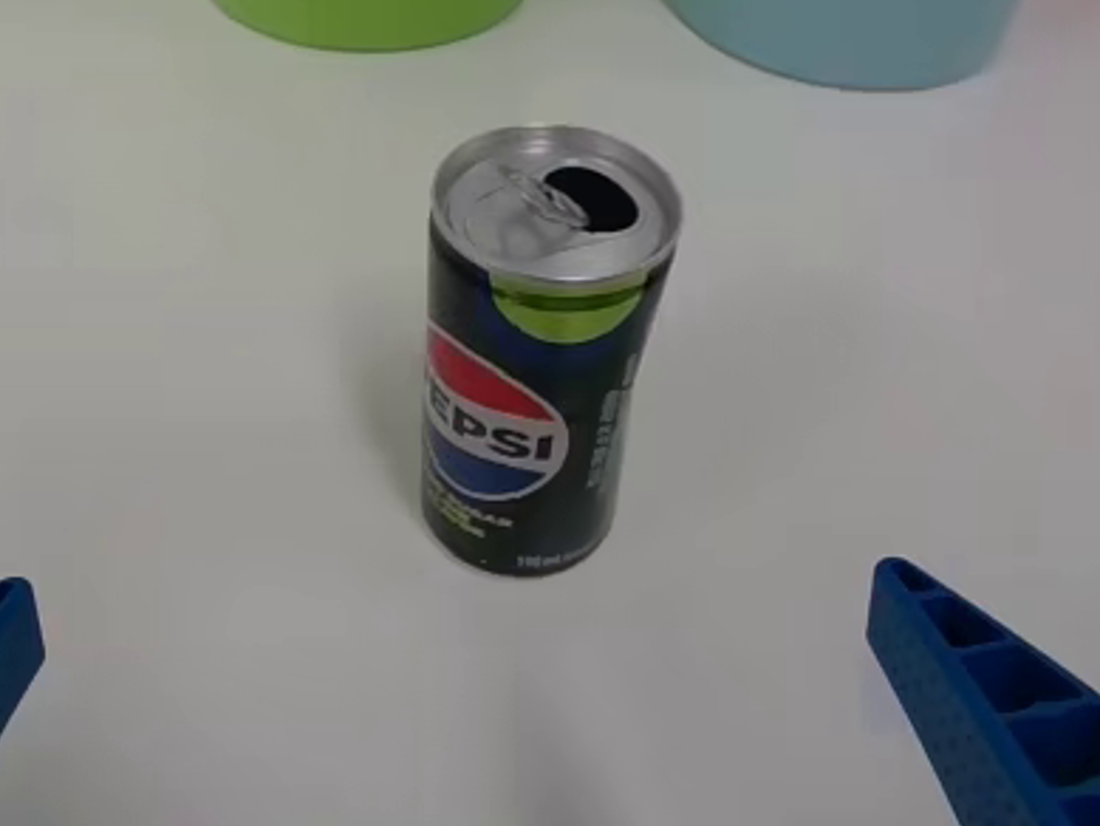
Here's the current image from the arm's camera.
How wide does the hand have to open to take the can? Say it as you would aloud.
five centimetres
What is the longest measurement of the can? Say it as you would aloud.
eleven centimetres
